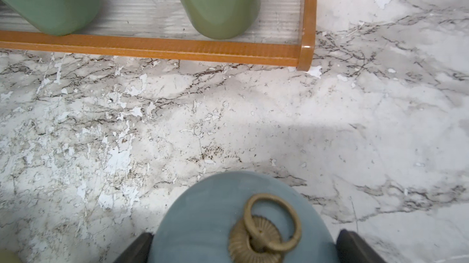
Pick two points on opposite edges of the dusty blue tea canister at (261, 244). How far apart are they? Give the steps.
True span ≈ 7.2 cm
Opposite edges: (151, 244), (334, 244)
Span in pixels = 334 - 151 = 183 px
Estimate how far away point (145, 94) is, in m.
0.225
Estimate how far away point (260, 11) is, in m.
0.233
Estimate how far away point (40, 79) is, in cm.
24.5
